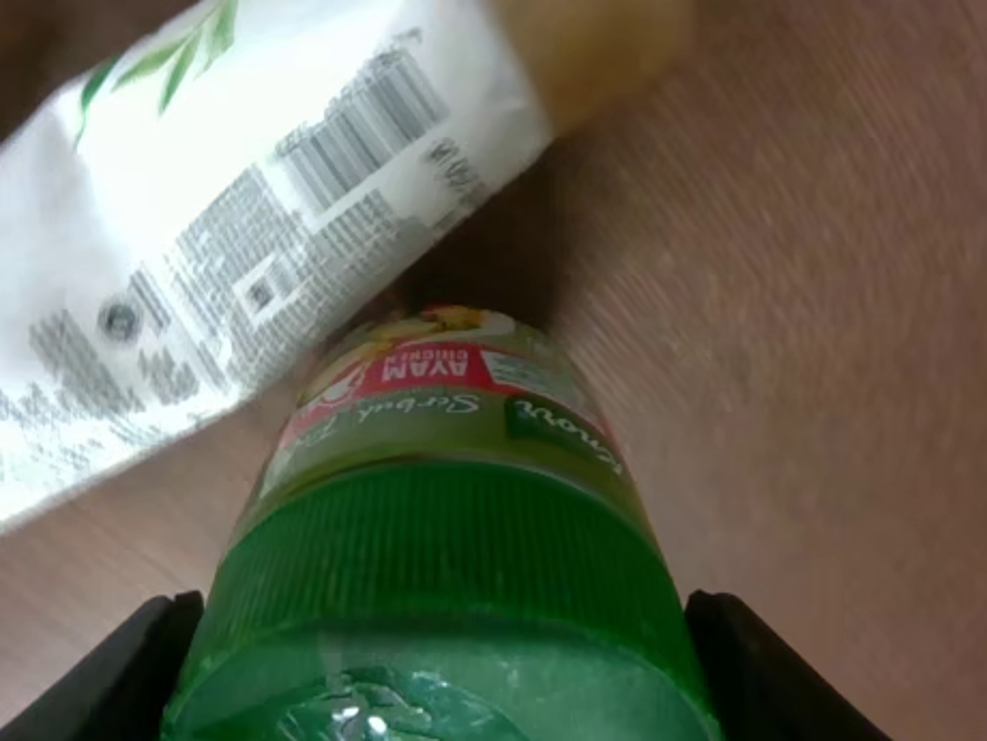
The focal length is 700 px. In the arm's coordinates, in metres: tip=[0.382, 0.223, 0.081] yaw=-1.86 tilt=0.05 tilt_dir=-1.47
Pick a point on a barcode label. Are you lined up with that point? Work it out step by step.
Barcode label: at (387, 114)
Where the gripper would land: (426, 640)
Offset right in the image ≈ -0.005 m
Offset up in the image ≈ 0.065 m
Image right, in the arm's axes = (cos(yaw), sin(yaw)) = (cos(-1.86), sin(-1.86)) = (-0.285, -0.958)
Image up, in the arm's axes = (-sin(yaw), cos(yaw)) = (0.958, -0.285)
Move = offset right × image right + offset up × image up = -0.005 × (-0.285, -0.958) + 0.065 × (0.958, -0.285) = (0.064, -0.014) m
Target = tip + move = (0.382, 0.223) + (0.064, -0.014) = (0.446, 0.209) m
Distance to move = √(0.064² + (-0.014)²) = 0.066 m
Lined up (within 0.02 m)? 0.066 ≥ 0.02, so no
